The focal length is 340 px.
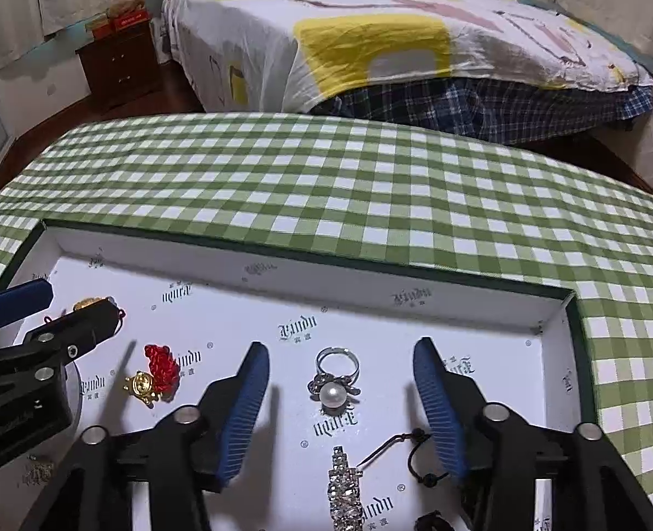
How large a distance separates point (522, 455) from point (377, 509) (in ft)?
0.263

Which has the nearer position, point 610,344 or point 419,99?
point 610,344

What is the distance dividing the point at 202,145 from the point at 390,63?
0.794ft

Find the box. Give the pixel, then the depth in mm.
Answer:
(283, 260), 152 mm

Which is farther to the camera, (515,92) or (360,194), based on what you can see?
(515,92)

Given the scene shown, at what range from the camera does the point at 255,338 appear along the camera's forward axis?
0.157 meters

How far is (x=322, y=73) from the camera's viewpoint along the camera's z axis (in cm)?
31.6

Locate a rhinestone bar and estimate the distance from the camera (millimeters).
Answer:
(346, 496), 111 millimeters

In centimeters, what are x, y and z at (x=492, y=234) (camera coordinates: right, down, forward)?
(11.3, -2.1, 21.0)

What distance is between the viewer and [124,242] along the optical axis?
17.0cm

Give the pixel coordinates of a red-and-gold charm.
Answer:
(155,373)

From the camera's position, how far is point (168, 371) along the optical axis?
0.456ft

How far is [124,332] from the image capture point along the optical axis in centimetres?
16.0

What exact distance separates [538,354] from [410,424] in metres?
0.077

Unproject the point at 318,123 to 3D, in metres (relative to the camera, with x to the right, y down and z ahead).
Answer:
(-0.009, -0.142, 0.317)

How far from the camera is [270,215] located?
0.221 meters

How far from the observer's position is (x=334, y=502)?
0.360 ft

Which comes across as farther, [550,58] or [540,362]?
[550,58]

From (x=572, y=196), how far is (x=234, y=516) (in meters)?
0.345

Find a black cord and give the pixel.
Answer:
(414, 452)

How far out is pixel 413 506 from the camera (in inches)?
4.19

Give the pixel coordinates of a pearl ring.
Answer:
[335,381]
